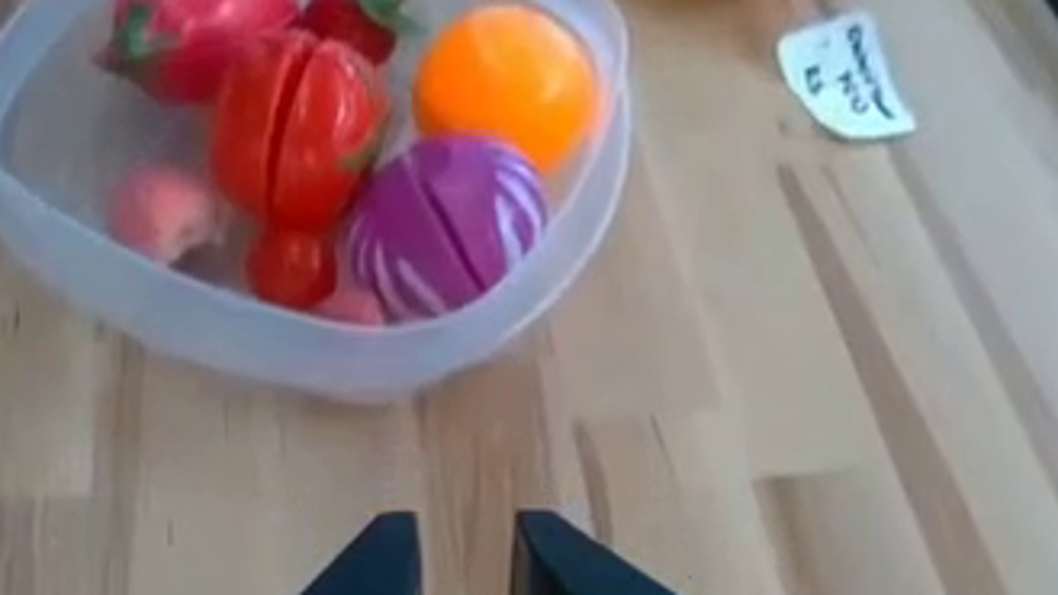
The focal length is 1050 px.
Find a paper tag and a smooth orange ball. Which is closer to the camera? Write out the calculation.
Paper tag: pixel (834, 65), depth: about 38.4 cm
Smooth orange ball: pixel (506, 72), depth: about 30.4 cm
Comparison: 30.4 < 38.4
Closer: smooth orange ball
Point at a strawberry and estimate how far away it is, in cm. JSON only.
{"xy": [355, 14], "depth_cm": 31.3}
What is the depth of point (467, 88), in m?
0.305
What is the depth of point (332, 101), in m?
0.287
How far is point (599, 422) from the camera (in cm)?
29.9
